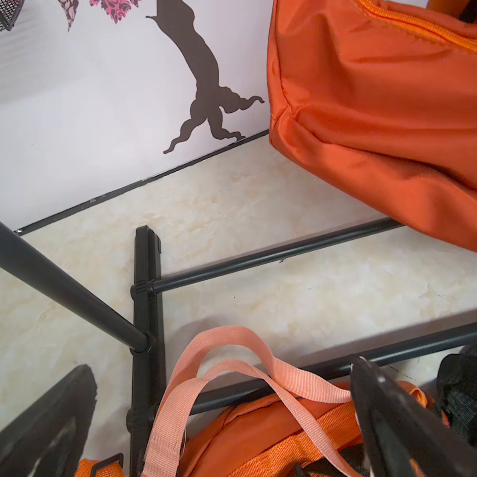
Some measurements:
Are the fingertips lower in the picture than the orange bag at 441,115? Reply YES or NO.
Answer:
YES.
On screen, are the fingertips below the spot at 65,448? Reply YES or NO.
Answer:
NO.
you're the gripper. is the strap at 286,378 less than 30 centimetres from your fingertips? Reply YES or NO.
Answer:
YES
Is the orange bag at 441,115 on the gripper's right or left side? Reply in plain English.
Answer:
In this image, the orange bag at 441,115 sits on the gripper's right.
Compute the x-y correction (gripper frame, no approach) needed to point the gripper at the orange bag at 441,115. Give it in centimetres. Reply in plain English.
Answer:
To center the orange bag at 441,115 on the tool axis, the gripper moves 17.1 centimetres to the right and 6.9 centimetres up.
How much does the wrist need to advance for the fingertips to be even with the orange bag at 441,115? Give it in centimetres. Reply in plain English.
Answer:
Projected onto the approach axis, the distance from the fingertips to the orange bag at 441,115 comes to 15.8 centimetres.
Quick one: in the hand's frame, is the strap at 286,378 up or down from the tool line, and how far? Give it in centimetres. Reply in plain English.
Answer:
The gripper's vertical error to the strap at 286,378, expressed in its own frame, is 15.1 centimetres down.
